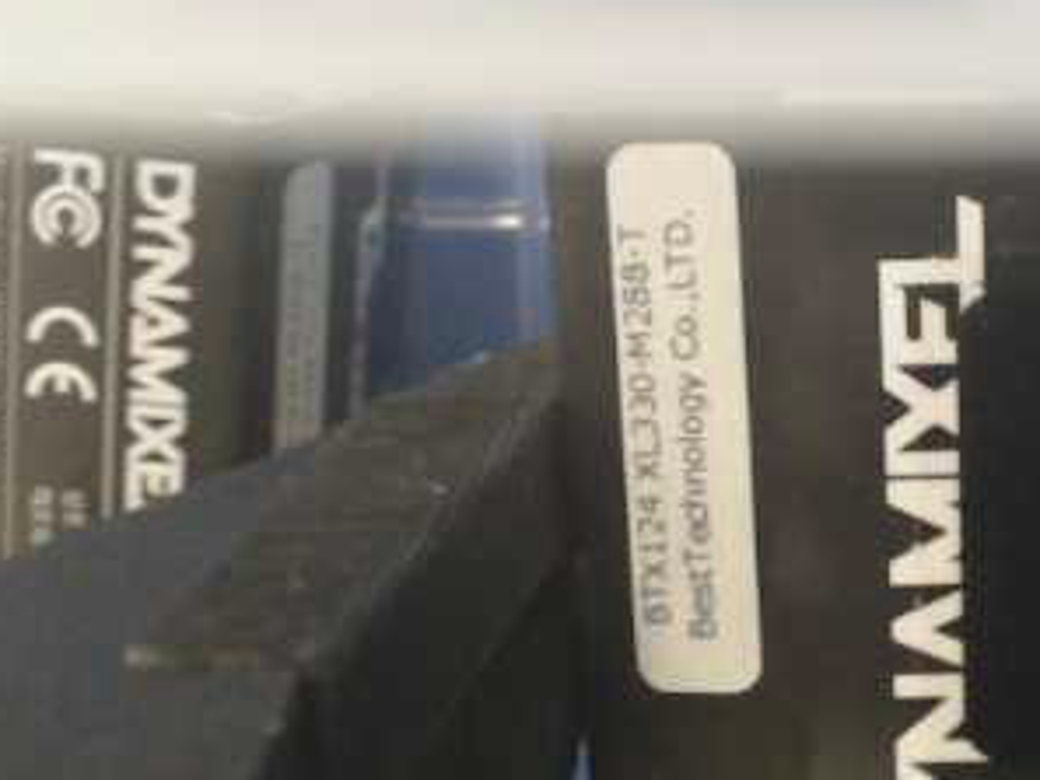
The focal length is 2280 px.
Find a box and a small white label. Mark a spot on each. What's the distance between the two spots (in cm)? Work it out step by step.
Box: pixel (947, 557), depth ≈ 13.5 cm
Small white label: pixel (684, 417), depth ≈ 13.5 cm
Difference across the image ≈ 1.8 cm
Depth difference = 13.5 - 13.5 = 0.0 cm
Distance = sqrt(difference across the image^2 + depth difference^2) = sqrt(1.8^2 + 0.0^2) = 1.8 cm
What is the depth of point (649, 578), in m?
0.137
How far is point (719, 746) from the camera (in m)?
0.138
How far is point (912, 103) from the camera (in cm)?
13.0
